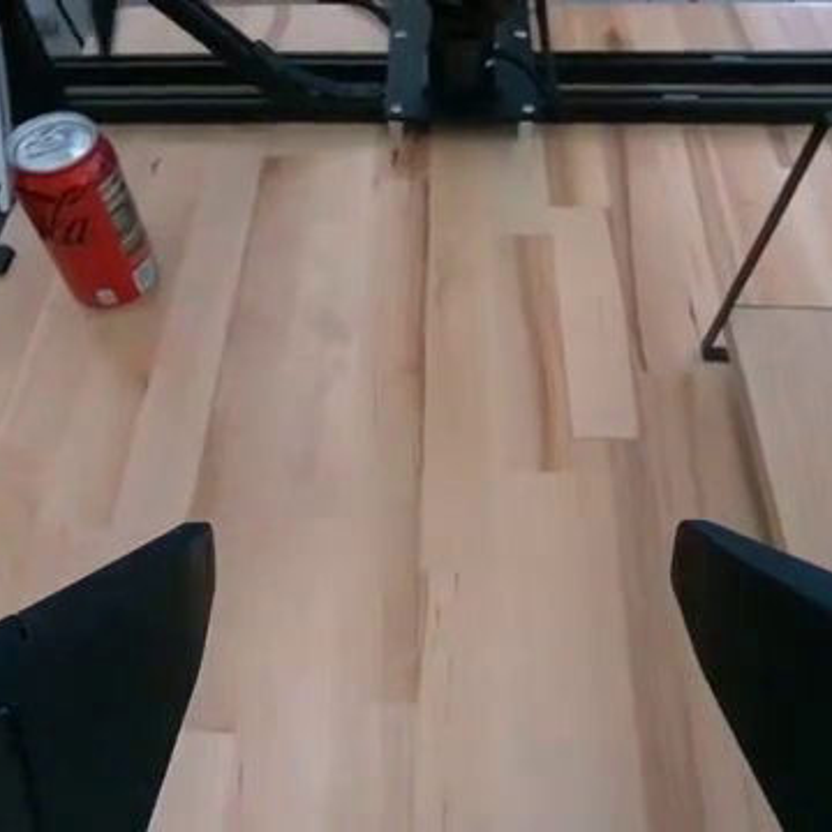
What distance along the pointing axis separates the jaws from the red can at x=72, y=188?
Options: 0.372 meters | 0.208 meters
0.372 meters
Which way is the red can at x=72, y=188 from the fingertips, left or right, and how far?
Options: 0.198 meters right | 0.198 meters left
0.198 meters left
